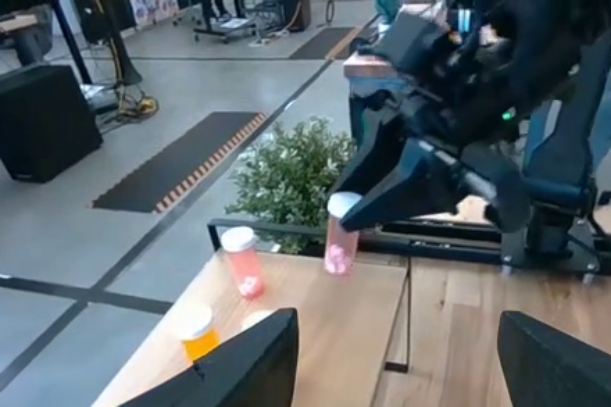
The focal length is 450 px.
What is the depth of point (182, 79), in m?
4.347
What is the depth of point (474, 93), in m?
0.326
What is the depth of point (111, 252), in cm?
219.1
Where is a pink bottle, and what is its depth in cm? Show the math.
Location: (239, 238)
Edges: (234, 227), (257, 296)
Size in pixels = √((257 - 234)² + (296 - 227)²) = 73 px
Actual size ≈ 6.6 cm
Depth = focal length × actual size / size in pixels = 450 × 6.6 / 73 = 40.7 cm
